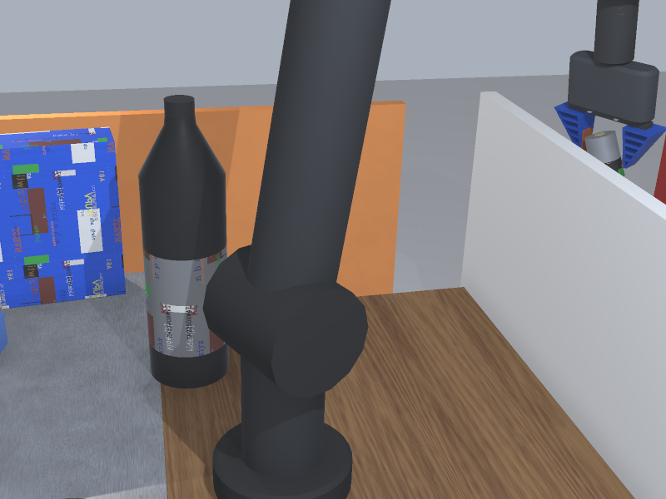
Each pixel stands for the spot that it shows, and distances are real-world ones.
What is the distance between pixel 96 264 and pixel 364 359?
365 millimetres

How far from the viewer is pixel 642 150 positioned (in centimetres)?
93.0

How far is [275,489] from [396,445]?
16.5 cm

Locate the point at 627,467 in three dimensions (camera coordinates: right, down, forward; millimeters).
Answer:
(278, 207, 851)

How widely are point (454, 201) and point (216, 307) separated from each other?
10.413ft

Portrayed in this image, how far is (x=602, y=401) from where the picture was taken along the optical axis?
34.90 inches

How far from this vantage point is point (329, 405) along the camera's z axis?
0.96 m

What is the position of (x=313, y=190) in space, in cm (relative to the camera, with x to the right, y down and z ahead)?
(-1.5, -4.5, 69.6)

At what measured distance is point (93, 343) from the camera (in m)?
1.06

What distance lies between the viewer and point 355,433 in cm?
91.8

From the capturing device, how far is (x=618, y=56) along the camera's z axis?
0.90 metres

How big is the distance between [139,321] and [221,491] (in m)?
0.36

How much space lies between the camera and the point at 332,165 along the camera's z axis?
0.69 m

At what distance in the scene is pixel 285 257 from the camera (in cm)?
71.5

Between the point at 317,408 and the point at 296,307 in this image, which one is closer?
the point at 296,307

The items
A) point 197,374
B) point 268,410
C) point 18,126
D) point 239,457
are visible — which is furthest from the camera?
point 18,126

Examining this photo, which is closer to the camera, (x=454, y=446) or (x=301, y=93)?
(x=301, y=93)

